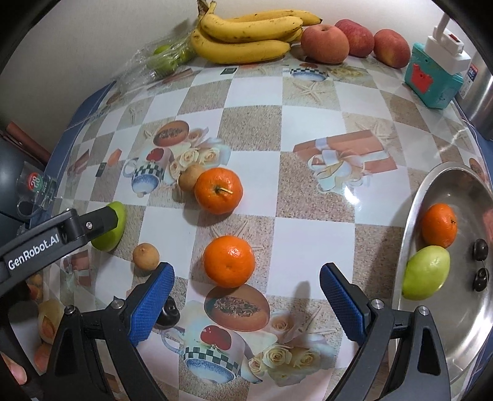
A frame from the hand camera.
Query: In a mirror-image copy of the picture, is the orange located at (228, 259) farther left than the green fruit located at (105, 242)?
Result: yes
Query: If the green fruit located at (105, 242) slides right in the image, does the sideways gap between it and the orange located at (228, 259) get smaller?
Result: yes
